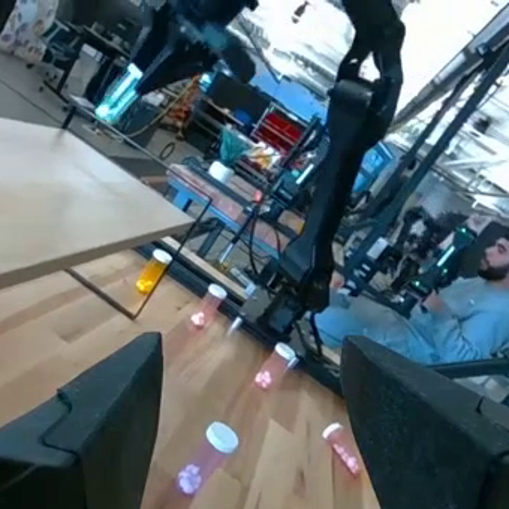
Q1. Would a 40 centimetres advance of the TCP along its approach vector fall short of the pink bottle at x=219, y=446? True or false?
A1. false

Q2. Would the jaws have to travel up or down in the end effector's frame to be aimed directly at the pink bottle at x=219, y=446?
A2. down

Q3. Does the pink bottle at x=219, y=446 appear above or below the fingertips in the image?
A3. below

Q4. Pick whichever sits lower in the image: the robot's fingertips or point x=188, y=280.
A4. the robot's fingertips

